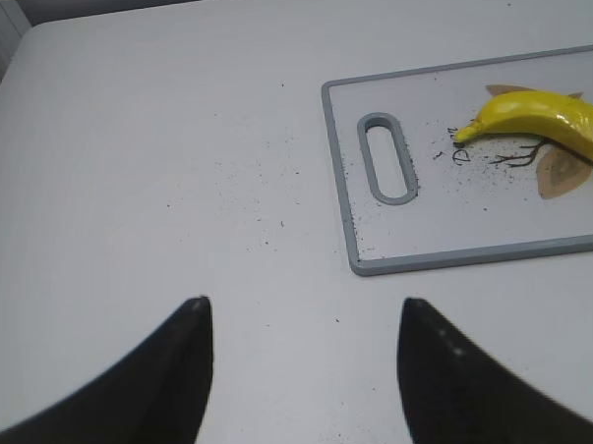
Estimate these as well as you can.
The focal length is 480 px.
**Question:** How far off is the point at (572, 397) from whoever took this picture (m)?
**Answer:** 0.31 m

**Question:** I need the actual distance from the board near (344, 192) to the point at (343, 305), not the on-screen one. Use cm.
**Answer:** 10 cm

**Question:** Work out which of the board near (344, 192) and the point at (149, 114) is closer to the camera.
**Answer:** The board near (344, 192)

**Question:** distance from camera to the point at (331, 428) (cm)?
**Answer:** 31 cm

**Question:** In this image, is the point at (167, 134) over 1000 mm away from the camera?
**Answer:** Nope

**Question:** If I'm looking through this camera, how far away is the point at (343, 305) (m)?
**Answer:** 0.36 m

